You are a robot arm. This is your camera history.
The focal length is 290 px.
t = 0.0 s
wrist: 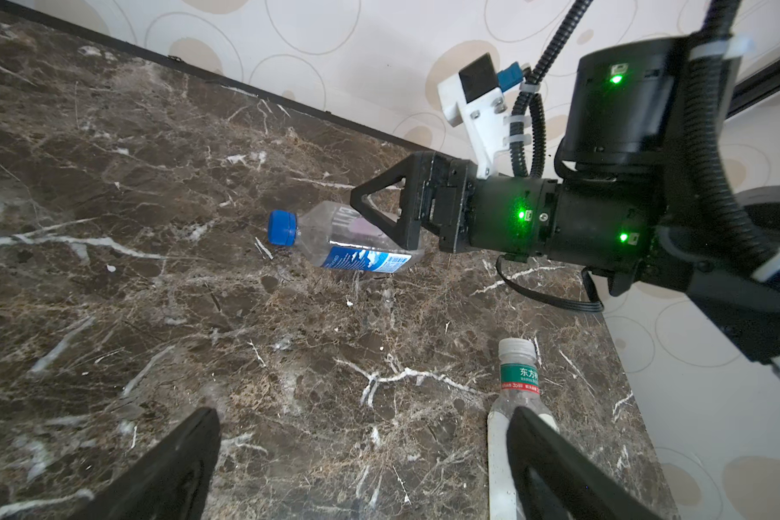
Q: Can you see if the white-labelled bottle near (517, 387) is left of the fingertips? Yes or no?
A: no
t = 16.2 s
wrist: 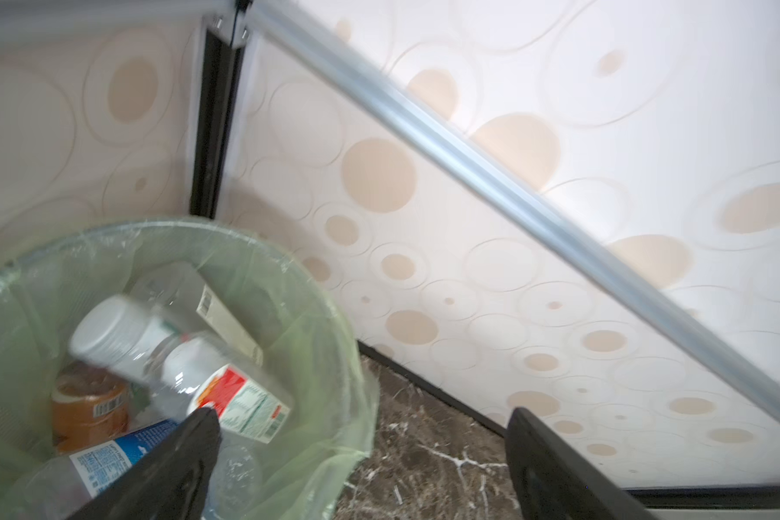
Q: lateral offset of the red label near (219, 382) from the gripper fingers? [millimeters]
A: left by 115mm
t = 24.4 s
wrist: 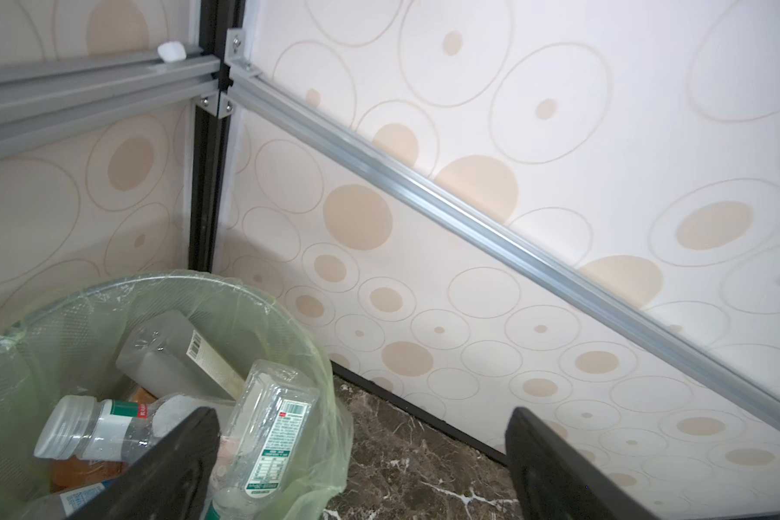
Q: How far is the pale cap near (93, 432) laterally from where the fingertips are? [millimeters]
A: left by 213mm
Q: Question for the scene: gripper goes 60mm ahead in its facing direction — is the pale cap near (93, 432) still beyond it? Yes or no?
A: yes
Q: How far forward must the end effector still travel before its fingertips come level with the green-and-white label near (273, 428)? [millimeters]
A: 101mm
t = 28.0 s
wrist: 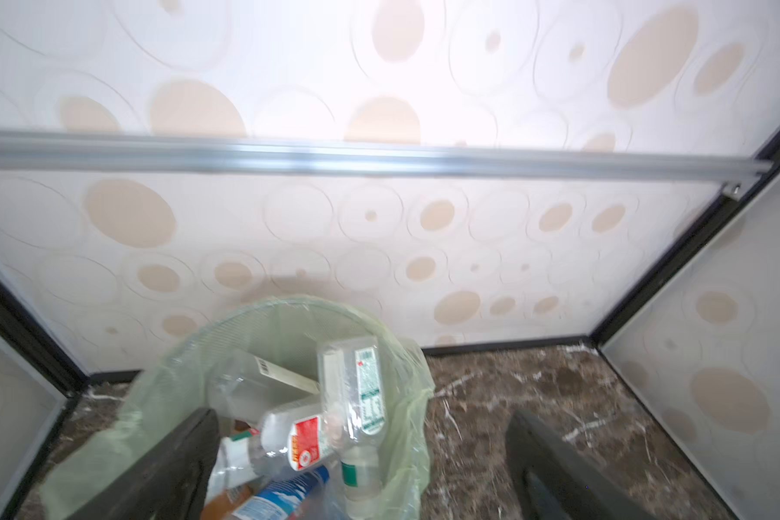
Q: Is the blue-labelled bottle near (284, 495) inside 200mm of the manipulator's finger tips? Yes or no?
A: no
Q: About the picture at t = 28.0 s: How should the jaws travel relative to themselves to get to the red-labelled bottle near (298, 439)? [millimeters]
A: left by 61mm, then down by 196mm, then forward by 127mm
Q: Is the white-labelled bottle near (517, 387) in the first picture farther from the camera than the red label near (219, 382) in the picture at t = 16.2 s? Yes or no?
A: yes
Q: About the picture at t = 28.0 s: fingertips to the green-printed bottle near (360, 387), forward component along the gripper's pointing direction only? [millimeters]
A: 148mm
